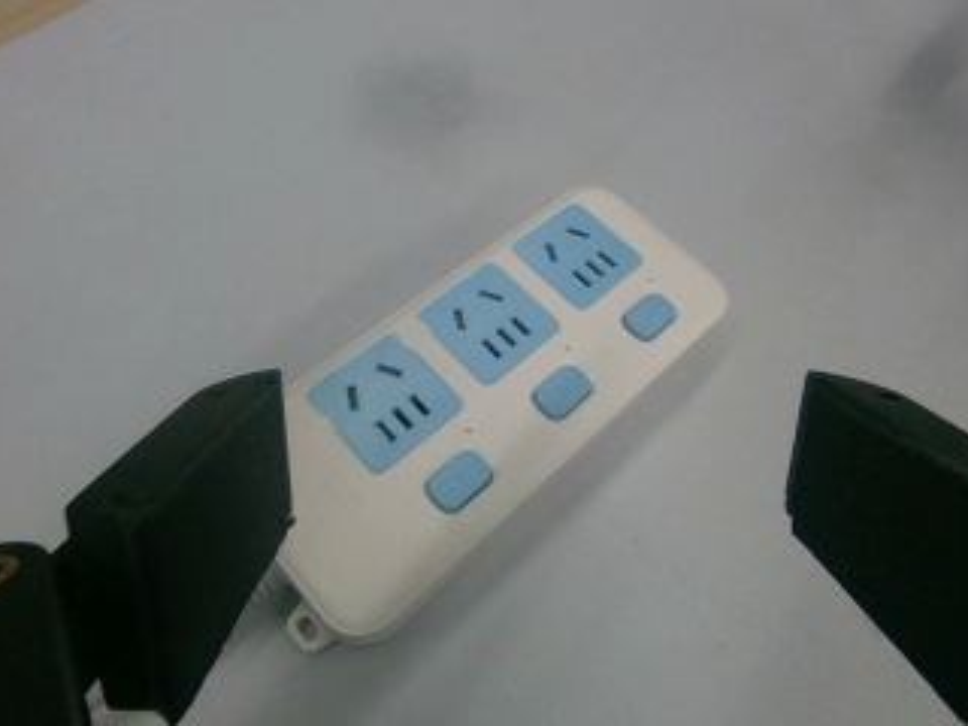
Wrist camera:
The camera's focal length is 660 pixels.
Question: Which edge of the image, right or left, should be trimmed inward to remove the power strip while keeping the blue switch button at (648,319)? Answer in JSON.
Answer: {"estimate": "left"}

Question: Scanning the image like a line of Arabic text, which would you come to first, the blue switch button at (648,319) or the power strip? Answer in JSON.
Answer: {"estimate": "the blue switch button"}

